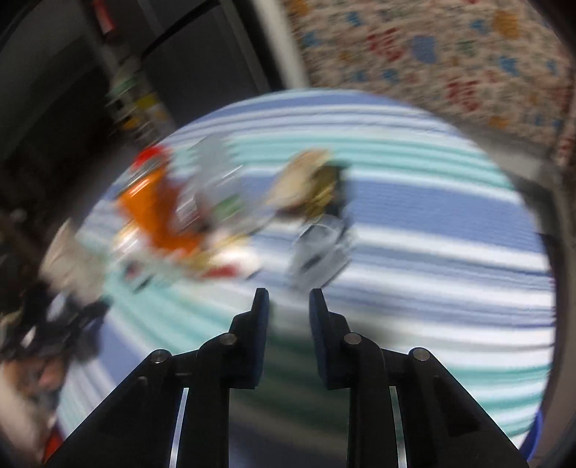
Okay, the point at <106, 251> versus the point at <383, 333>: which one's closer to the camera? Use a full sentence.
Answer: In this photo, of the point at <106, 251> and the point at <383, 333>, the one closer to the camera is the point at <383, 333>.
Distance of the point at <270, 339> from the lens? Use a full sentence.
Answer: From where the picture was taken, the point at <270, 339> is about 12.6 cm away.
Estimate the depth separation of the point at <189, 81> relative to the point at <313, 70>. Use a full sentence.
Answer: Depth-wise, the point at <189, 81> exceeds the point at <313, 70> by 23.5 cm.
